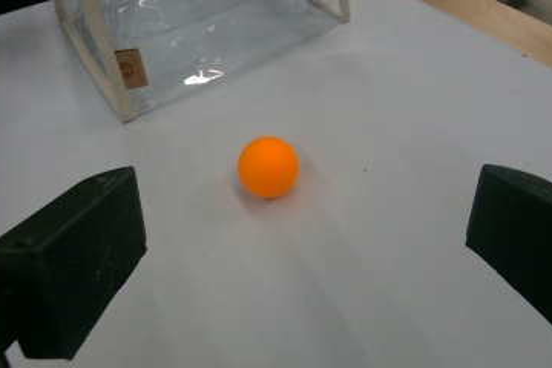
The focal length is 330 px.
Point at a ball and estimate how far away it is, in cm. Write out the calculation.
Location: (267, 166)
Opposite edges: (269, 135), (269, 198)
Size in pixels = 198 - 135 = 63 px
True size ~ 4.1 cm
Depth = focal length * true size / size in pixels = 330 * 4.1 / 63 = 21.5 cm
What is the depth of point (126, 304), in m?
0.194
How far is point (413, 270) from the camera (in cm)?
19.6
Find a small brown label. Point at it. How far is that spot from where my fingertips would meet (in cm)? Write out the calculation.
Where the fingertips would meet: pixel (307, 203), depth ~ 11.2 cm
Small brown label: pixel (129, 69), depth ~ 25.7 cm
Ahead = object depth - fingertip depth = 25.7 - 11.2 = 14.5 cm
Right of the fingertips ~ -12.6 cm
Down from the fingertips ~ -9.5 cm
Total distance = sqrt(ahead**2 + right**2 + down**2) = sqrt(14.5**2 + (-12.6)**2 + (-9.5)**2) = 21.4 cm
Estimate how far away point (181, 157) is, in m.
0.257
